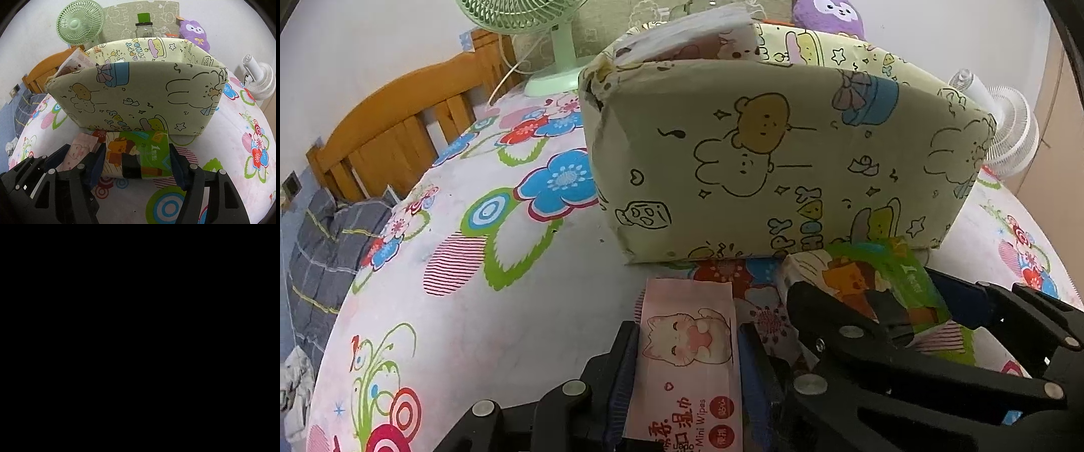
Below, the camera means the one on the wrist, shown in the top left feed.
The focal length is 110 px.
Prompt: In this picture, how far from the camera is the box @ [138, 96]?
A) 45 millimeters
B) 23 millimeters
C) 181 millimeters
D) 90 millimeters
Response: D

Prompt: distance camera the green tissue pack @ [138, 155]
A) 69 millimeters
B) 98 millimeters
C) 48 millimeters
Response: B

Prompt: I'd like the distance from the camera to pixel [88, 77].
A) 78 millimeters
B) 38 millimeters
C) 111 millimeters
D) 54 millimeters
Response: A

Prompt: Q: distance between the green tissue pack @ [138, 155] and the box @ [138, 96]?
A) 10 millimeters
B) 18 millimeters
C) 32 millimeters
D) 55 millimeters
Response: D

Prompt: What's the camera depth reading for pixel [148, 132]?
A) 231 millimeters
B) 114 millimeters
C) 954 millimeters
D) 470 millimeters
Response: B

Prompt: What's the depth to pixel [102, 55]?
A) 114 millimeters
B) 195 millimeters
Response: B

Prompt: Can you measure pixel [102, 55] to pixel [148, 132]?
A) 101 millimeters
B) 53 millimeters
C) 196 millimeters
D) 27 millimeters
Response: C

